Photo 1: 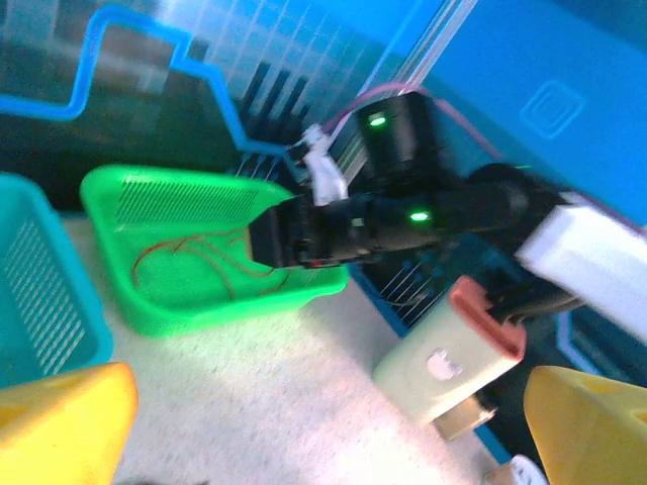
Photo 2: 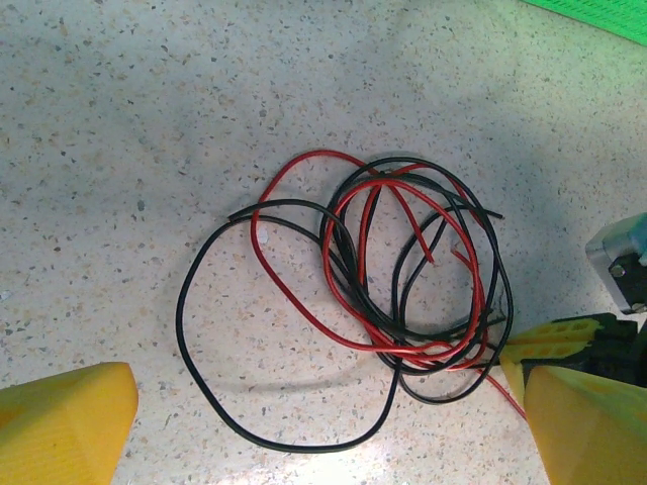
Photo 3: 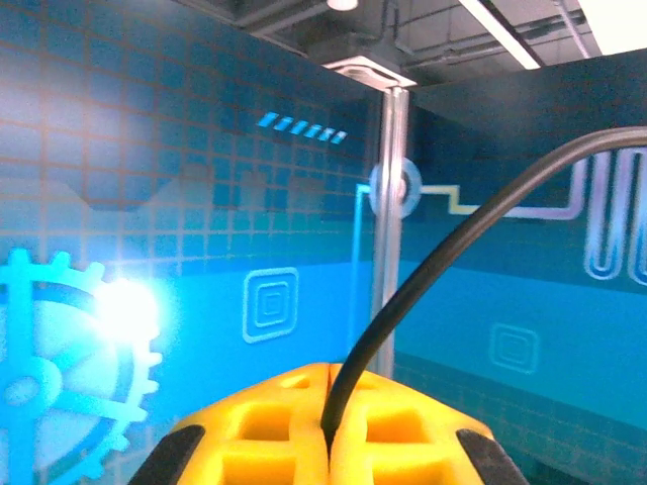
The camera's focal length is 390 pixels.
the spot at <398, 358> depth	81.3cm.
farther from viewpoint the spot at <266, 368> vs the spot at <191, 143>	The spot at <266, 368>.
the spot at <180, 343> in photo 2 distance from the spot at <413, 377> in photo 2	14.4cm.
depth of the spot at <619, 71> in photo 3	54.4cm.
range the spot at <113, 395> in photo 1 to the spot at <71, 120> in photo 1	52.8cm.
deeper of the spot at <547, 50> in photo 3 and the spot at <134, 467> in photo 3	The spot at <547, 50> in photo 3.
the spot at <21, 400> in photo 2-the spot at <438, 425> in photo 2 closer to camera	The spot at <21, 400> in photo 2.
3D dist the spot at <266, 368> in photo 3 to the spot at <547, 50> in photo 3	395.1cm.
